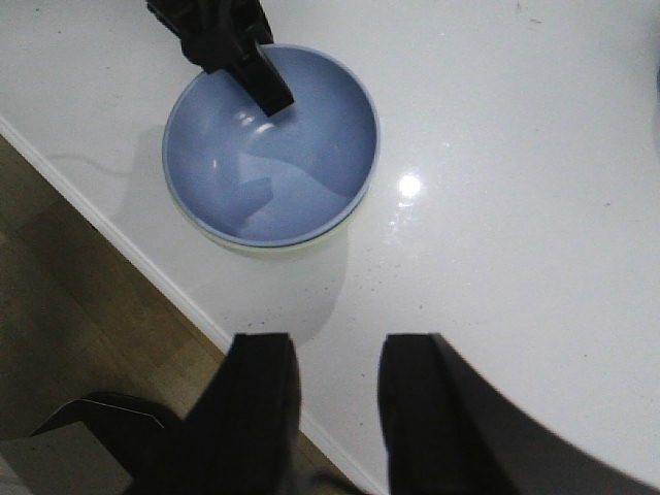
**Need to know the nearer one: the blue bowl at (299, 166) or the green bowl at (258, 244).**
green bowl

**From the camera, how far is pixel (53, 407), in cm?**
109.0

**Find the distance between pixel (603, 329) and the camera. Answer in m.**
0.344

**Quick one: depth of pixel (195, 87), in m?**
0.326

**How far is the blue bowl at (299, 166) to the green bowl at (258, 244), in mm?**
100

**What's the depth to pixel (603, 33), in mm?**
468

